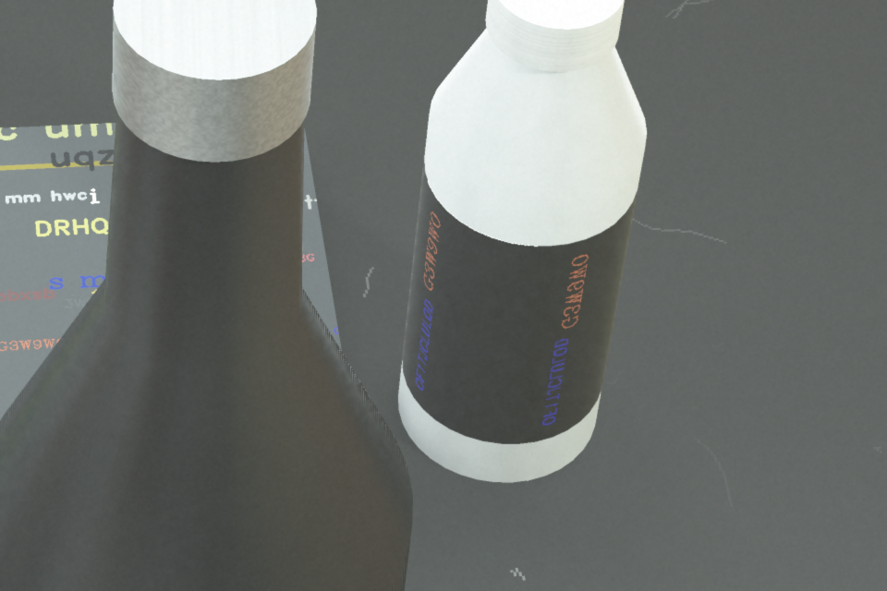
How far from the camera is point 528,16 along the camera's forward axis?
2.379ft

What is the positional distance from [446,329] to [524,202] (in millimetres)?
53

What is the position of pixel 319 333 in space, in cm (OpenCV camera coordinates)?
(-2.0, 0.6, 54.4)

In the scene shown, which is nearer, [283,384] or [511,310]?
[283,384]

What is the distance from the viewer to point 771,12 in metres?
0.948

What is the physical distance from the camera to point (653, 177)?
899mm

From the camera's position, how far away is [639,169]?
767 mm

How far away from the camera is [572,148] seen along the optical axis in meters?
0.745

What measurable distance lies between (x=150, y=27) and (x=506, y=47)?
254mm

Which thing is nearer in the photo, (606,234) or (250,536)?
(250,536)

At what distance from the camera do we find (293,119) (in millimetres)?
495

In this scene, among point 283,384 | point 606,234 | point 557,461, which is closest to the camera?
point 283,384

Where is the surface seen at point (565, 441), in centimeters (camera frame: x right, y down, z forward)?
(3.0, 3.6, 82.0)

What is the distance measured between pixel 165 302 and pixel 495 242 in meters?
0.251

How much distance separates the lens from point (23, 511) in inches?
21.76

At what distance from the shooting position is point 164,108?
486mm

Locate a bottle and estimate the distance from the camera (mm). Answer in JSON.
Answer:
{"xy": [521, 241], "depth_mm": 759}

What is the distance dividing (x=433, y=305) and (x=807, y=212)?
0.147 meters
